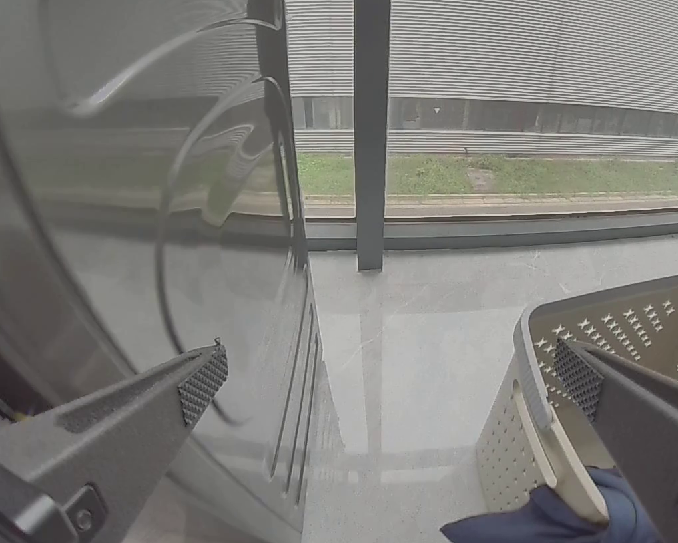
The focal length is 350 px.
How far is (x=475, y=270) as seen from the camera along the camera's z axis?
91.0 centimetres

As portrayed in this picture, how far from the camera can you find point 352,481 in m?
0.572

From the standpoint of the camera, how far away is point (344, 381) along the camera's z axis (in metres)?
0.714

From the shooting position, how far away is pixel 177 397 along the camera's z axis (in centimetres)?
9.0

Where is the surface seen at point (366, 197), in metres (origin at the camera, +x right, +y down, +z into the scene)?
(0.060, -0.166, 0.778)

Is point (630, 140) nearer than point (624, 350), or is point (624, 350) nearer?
point (624, 350)

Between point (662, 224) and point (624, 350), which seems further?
point (662, 224)

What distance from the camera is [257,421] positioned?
320 mm

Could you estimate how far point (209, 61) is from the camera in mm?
180

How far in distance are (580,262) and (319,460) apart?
0.857 m

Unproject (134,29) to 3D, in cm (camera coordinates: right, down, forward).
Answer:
(-8.9, -9.2, 11.0)

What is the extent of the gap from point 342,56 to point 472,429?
2.642 feet

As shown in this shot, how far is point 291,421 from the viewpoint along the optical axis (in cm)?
45.7

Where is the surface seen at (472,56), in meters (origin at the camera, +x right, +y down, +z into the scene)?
(0.313, -0.498, 0.673)

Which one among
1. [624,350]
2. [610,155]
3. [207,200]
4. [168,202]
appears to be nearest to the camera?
[168,202]

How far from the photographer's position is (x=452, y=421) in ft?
2.074

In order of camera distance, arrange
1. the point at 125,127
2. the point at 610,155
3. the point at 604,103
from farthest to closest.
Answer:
the point at 610,155 > the point at 604,103 > the point at 125,127

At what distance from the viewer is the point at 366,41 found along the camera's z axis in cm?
54.0

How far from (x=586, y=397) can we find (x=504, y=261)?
3.063 feet

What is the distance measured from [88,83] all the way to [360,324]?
0.755 m

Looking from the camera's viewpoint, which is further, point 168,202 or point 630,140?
point 630,140

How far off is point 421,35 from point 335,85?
234 mm

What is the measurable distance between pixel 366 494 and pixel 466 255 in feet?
2.159
